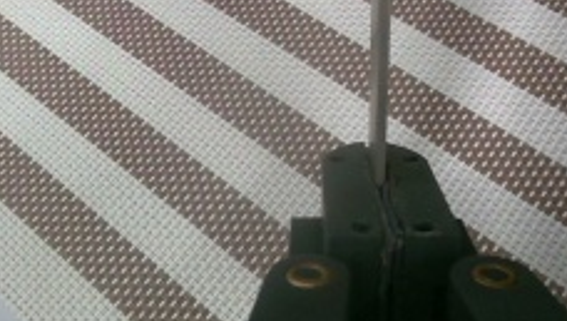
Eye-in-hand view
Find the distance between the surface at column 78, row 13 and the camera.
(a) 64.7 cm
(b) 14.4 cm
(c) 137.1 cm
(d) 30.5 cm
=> (b)
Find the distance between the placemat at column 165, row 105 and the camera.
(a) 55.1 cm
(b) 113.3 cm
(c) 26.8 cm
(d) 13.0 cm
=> (d)
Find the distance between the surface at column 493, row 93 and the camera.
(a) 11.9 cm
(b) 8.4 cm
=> (a)
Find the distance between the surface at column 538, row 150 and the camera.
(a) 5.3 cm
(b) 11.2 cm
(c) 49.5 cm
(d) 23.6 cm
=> (b)
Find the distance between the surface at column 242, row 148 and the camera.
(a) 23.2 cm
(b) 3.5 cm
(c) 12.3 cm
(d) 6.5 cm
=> (c)
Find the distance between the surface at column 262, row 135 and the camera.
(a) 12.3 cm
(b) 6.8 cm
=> (a)
